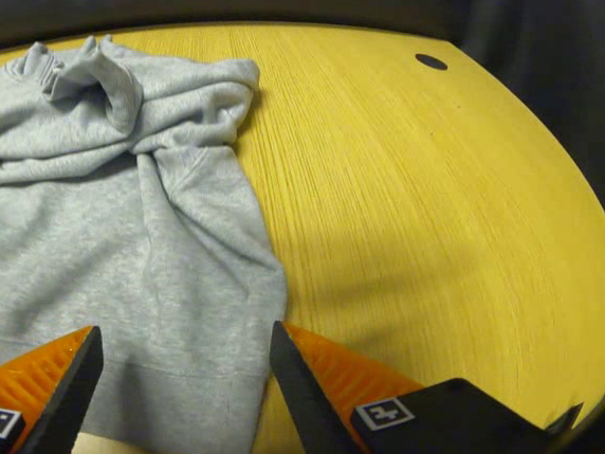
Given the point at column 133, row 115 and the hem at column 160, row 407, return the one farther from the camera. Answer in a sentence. For the point at column 133, row 115 versus the hem at column 160, row 407, the deeper object is the point at column 133, row 115.
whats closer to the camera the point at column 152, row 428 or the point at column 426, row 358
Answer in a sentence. Of the two, the point at column 152, row 428 and the point at column 426, row 358, the one nearest the camera is the point at column 152, row 428.
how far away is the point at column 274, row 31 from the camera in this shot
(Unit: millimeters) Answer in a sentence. The distance from the camera to the point at column 274, row 31 is 459 millimeters.
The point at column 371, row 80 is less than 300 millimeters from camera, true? nope
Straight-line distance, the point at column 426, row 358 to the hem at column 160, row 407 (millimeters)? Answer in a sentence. The estimated distance from the hem at column 160, row 407 to the point at column 426, row 358 is 152 millimeters.
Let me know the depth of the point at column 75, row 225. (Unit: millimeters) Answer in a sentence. The point at column 75, row 225 is at a depth of 186 millimeters.
